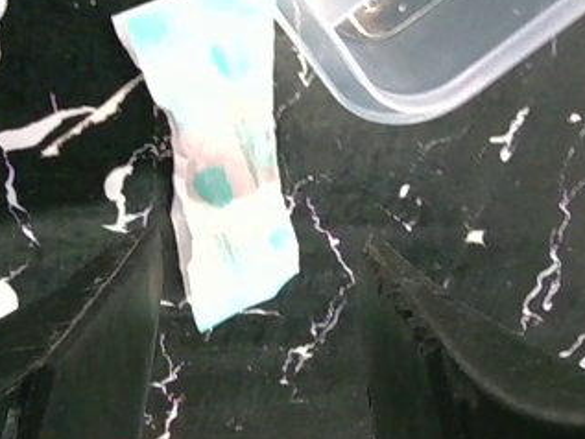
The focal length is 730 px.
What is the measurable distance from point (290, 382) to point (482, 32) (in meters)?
0.124

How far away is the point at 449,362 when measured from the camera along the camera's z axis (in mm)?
84

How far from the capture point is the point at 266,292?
0.186 metres

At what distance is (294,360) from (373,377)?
0.301ft

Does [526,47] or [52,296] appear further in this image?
[526,47]

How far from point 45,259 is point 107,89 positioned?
0.046 meters

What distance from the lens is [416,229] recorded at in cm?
20.1

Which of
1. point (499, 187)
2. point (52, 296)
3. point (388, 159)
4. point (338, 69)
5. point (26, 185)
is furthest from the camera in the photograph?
point (499, 187)

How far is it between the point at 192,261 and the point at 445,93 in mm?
69

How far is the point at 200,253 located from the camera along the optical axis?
16.9cm

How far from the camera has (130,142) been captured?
6.04 inches

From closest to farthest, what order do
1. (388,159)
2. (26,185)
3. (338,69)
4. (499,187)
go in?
(338,69) → (26,185) → (388,159) → (499,187)

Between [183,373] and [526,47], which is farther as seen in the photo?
[183,373]

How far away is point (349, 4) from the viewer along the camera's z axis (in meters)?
0.120

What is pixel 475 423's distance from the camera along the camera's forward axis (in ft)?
0.227

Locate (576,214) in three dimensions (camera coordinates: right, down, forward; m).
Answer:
(0.085, -0.002, 0.220)

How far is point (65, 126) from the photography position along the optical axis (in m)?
0.146

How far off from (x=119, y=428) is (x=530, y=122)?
130 millimetres

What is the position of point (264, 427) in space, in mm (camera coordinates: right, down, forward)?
(-9, 66, 236)

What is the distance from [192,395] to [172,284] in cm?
4.6

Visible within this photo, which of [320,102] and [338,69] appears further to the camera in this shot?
[320,102]

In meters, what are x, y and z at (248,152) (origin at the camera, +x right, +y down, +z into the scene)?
(-0.010, -0.015, 0.156)

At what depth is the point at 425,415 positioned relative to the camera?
3.52 inches
